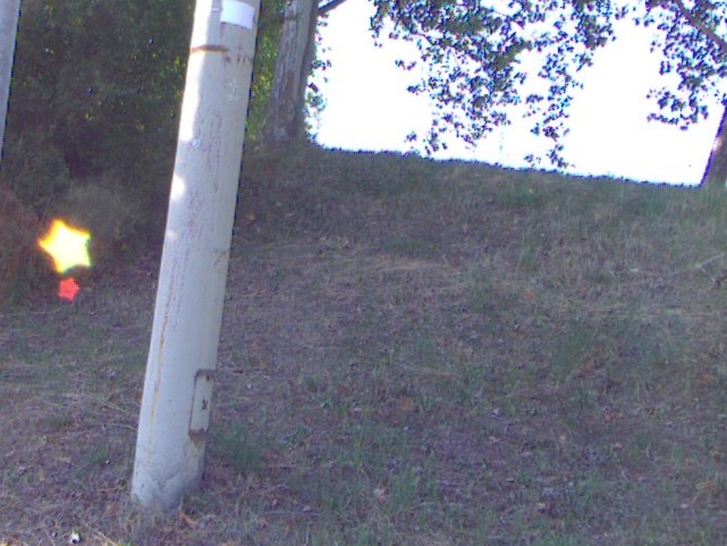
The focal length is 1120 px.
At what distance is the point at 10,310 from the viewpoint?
9179 mm

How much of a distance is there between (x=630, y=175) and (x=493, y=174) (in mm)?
1536

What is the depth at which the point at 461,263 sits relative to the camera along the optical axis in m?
10.3

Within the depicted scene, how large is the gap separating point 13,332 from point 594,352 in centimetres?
446

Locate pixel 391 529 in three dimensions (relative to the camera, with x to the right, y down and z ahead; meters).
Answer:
(0.13, 1.19, 5.37)

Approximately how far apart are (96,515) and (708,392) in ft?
13.6

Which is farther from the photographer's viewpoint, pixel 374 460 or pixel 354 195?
pixel 354 195

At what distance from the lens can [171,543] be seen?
5204 millimetres

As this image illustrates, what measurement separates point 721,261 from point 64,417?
239 inches

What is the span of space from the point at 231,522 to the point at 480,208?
23.1 feet

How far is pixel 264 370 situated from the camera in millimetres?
7680

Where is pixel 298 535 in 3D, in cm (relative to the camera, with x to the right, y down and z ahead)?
(-31, 121, 530)

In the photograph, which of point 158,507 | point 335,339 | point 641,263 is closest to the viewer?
point 158,507

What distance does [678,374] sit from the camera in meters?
7.82

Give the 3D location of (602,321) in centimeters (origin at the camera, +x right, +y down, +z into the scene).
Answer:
(176, 37, 864)

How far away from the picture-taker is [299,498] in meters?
5.71

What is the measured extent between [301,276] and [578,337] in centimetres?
311

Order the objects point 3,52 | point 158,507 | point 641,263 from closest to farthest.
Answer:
1. point 3,52
2. point 158,507
3. point 641,263

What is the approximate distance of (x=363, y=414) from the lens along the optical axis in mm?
6837

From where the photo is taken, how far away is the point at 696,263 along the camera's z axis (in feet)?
33.2

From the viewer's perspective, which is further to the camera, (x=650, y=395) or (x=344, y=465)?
(x=650, y=395)

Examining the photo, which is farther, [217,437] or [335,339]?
[335,339]

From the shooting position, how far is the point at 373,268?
10110mm
